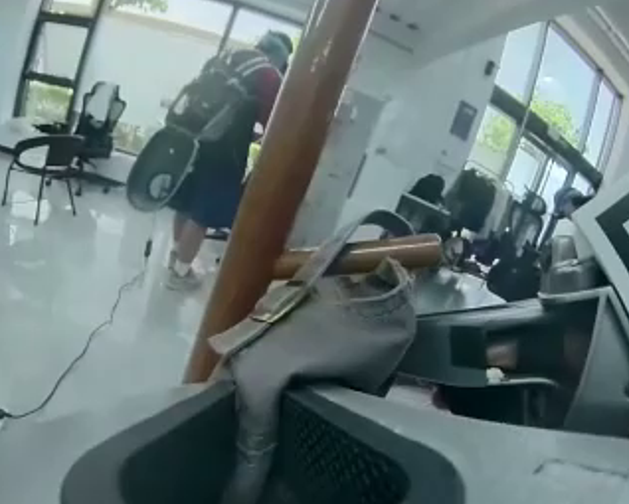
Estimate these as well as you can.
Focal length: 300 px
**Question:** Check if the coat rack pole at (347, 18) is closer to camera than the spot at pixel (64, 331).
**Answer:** yep

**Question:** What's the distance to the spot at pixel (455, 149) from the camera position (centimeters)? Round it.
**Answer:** around 356 centimeters

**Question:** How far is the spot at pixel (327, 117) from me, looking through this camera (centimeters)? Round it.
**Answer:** around 14 centimeters

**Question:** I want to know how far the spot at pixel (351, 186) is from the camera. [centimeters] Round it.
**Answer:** around 318 centimeters

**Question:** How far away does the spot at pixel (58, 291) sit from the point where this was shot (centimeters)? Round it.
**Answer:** around 126 centimeters

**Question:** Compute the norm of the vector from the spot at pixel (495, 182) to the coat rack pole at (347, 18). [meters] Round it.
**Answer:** around 4.51 meters

